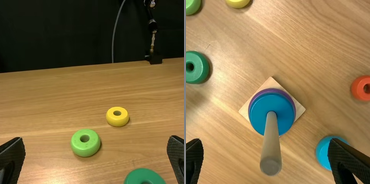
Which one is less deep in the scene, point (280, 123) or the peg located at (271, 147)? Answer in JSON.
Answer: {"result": "peg located at (271, 147)"}
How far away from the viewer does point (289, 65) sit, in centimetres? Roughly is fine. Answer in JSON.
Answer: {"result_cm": 27}
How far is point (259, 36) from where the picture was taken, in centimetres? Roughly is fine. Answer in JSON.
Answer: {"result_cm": 26}
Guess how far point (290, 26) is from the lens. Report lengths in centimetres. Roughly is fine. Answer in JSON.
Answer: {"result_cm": 26}
